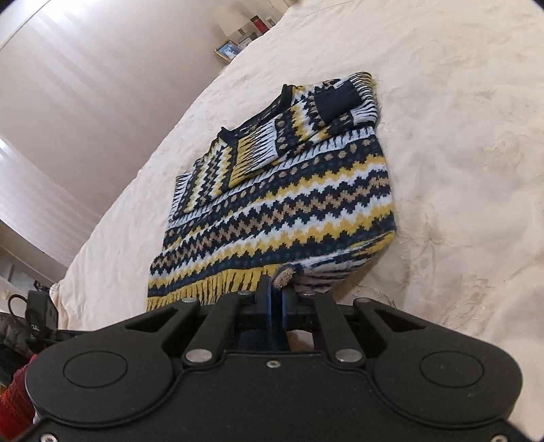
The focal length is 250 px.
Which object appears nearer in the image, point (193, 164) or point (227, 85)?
point (193, 164)

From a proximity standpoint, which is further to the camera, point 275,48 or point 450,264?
point 275,48

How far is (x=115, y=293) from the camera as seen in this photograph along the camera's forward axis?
514 mm

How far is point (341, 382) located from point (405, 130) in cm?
27.1

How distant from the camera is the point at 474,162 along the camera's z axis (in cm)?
17.0

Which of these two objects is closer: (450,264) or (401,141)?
(450,264)

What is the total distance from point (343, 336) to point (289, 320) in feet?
0.105

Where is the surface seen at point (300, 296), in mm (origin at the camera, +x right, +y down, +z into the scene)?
(10, 29, 105)

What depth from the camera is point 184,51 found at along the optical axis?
47.32 inches

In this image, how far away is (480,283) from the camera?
133 millimetres

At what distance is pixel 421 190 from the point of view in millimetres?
198

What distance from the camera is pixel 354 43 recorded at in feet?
1.343

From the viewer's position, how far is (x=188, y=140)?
678 millimetres

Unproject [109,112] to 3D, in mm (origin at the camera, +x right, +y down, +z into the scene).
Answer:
(-959, -672, 1114)

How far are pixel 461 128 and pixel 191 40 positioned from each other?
162.9 cm

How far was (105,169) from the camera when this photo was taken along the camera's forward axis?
1.217 m

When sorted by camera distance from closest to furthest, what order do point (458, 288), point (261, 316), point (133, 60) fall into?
point (261, 316), point (458, 288), point (133, 60)

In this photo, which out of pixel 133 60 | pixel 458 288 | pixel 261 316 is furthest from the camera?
pixel 133 60

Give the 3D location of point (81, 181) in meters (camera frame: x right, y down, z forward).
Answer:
(-1.151, -0.279, 1.148)

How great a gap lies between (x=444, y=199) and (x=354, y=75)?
25.8 cm

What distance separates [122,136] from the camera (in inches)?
47.82

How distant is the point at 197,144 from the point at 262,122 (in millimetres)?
254

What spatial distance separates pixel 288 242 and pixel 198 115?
67.7 cm
